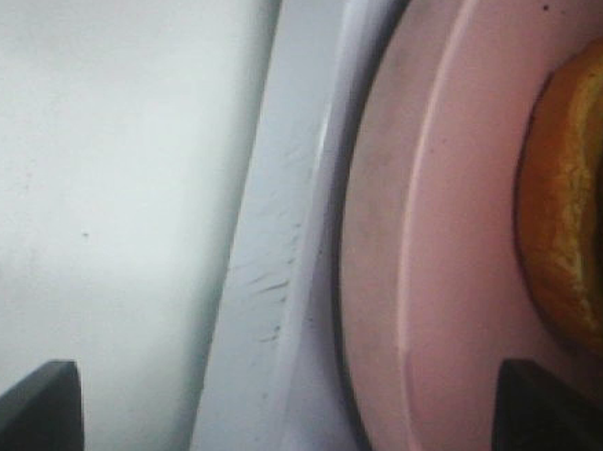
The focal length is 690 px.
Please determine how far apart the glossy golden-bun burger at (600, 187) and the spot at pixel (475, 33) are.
The direct distance between the glossy golden-bun burger at (600, 187) and the spot at pixel (475, 33) works out to 0.062 meters.
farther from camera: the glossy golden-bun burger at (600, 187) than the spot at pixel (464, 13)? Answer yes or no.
Yes.
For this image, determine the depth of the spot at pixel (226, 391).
The spot at pixel (226, 391) appears at a camera distance of 0.184 meters.
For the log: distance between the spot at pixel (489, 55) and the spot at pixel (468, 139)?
The spot at pixel (489, 55) and the spot at pixel (468, 139) are 0.027 meters apart.
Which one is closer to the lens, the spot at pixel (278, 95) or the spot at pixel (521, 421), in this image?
Between the spot at pixel (278, 95) and the spot at pixel (521, 421), the lens is nearest to the spot at pixel (521, 421).
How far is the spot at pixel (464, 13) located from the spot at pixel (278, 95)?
Taking depth into account, the spot at pixel (464, 13) and the spot at pixel (278, 95) are 0.058 meters apart.
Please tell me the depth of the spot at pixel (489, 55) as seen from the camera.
The distance between the lens and the spot at pixel (489, 55) is 0.220 meters.
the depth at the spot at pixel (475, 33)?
The spot at pixel (475, 33) is at a depth of 0.214 meters.
